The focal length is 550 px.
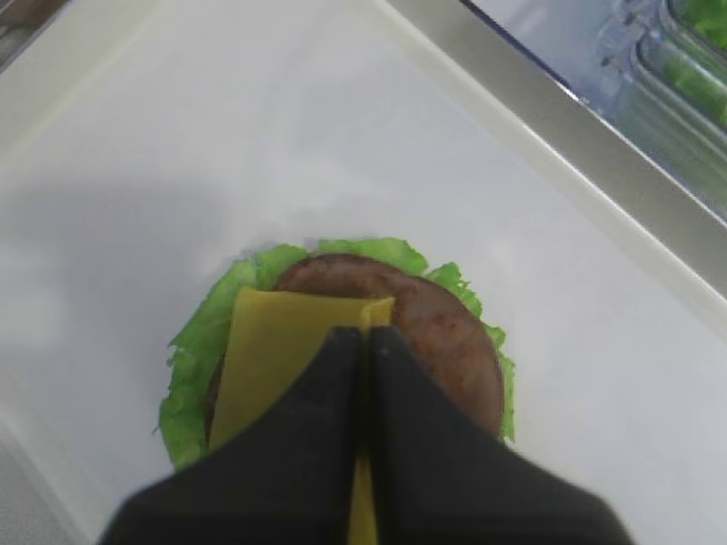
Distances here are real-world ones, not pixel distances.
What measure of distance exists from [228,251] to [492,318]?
0.10 m

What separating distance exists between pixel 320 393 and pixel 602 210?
0.15m

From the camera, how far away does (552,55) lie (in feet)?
0.71

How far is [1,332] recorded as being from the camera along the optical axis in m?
0.23

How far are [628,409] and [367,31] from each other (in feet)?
0.57

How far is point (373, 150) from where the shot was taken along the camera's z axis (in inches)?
8.65

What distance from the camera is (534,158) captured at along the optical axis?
0.690ft

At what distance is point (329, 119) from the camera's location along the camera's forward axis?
8.84 inches

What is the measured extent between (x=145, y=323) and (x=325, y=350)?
0.466 ft

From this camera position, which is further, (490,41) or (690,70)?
(490,41)

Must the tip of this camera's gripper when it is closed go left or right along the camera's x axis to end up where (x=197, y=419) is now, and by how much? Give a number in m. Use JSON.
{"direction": "left", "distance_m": 0.056}

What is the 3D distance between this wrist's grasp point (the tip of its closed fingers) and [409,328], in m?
0.05

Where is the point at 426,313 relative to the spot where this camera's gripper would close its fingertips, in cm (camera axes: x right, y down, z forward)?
(1.8, -0.8, 4.4)

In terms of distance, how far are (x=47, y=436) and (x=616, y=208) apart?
233 mm

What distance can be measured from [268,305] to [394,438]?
0.242 feet

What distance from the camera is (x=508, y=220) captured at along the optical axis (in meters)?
0.21

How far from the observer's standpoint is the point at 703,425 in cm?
18.8

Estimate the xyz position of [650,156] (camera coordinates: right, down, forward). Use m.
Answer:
(0.093, -0.032, 0.183)

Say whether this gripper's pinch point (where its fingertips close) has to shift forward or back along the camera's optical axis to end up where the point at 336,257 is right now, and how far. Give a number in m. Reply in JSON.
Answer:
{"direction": "forward", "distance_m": 0.054}

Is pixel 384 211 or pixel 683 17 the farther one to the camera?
pixel 384 211

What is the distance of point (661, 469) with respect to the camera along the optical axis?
18.7 cm

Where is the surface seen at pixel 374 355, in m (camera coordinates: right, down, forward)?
(0.001, 0.019, 0.102)

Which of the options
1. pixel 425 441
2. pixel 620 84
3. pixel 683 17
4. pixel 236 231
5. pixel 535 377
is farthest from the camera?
pixel 236 231

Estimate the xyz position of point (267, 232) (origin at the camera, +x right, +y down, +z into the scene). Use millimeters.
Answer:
(-39, -9, 220)

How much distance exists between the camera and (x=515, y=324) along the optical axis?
0.661 ft

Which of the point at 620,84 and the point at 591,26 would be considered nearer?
the point at 620,84

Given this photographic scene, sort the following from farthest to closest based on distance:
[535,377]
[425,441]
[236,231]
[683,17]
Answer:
[236,231] → [535,377] → [683,17] → [425,441]
